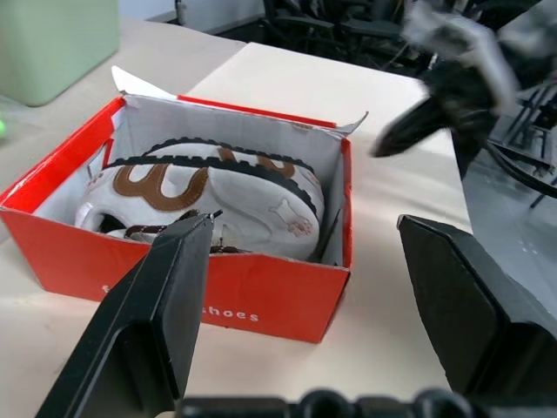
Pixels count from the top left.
camera depth of the shoes at x=218, y=186 ... 8.6 inches.
camera-nearest of point x=497, y=111 and point x=35, y=117 ... Point x=497, y=111.
point x=40, y=180 vs point x=20, y=111 closest ... Point x=40, y=180.
distance from camera to point x=77, y=311 ... 9.0 inches.
point x=66, y=174 distance from viewpoint ... 9.5 inches.
point x=66, y=174 to the shoes at x=218, y=186 dist ... 4.6 inches.
